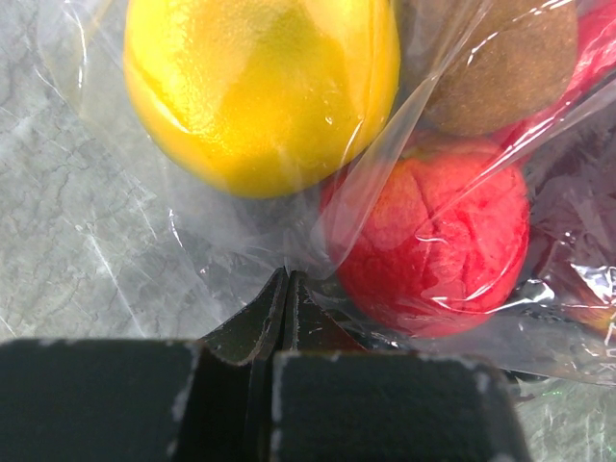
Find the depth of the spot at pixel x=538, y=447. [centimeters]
The depth is 21.8 cm.
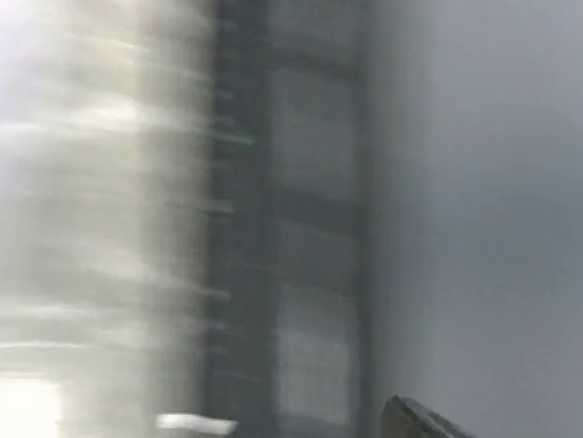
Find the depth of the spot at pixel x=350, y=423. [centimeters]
The depth is 36.8 cm.
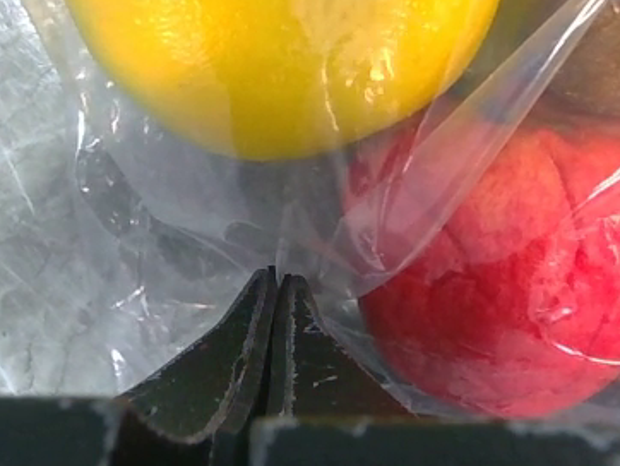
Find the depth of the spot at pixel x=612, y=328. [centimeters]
The depth is 12.4 cm.
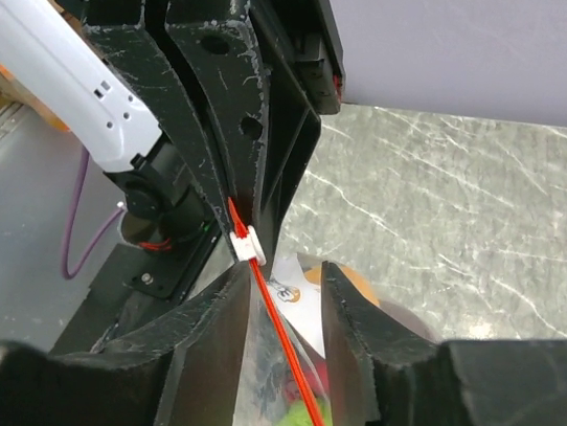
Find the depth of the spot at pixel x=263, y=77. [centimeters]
The depth is 12.2 cm.
